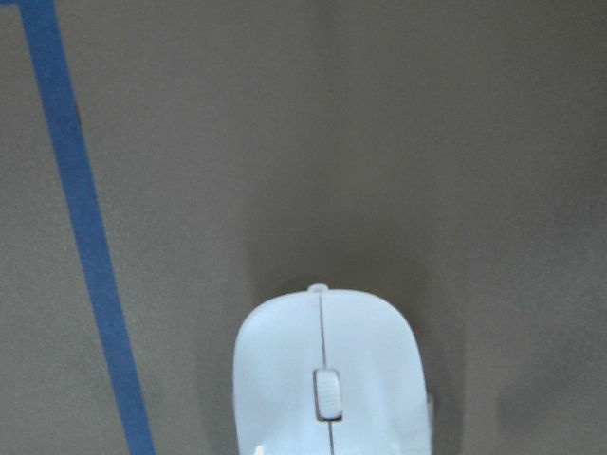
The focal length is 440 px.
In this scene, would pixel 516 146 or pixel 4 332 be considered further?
pixel 4 332

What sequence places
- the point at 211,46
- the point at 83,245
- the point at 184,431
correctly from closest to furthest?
the point at 211,46 < the point at 83,245 < the point at 184,431

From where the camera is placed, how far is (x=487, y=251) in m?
0.13

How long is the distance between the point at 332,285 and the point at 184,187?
0.06 metres

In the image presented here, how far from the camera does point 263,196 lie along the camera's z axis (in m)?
0.13

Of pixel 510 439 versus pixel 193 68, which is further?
pixel 510 439

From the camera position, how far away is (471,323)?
0.464ft

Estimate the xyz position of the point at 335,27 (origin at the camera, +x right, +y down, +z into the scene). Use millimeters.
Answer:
(8, -53, 116)

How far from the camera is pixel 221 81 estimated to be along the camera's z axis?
12.2 cm

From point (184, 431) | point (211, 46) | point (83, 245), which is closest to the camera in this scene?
point (211, 46)

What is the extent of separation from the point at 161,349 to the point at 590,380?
0.473 ft

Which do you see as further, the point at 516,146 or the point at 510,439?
the point at 510,439

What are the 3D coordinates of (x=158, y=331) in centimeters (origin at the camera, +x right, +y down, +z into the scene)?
(-4.9, 3.4, 14.8)

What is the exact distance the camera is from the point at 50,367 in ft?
0.51

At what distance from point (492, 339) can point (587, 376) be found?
3.6 cm

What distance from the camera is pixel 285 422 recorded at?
130 millimetres

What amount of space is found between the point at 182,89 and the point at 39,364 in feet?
0.36

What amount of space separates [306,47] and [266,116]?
0.069 feet

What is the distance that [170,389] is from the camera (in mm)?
155

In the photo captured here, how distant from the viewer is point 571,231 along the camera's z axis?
131mm

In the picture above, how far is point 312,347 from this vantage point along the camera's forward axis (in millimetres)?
127

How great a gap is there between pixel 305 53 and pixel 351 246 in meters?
0.06

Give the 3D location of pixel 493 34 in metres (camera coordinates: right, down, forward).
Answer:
(0.050, -0.051, 0.115)
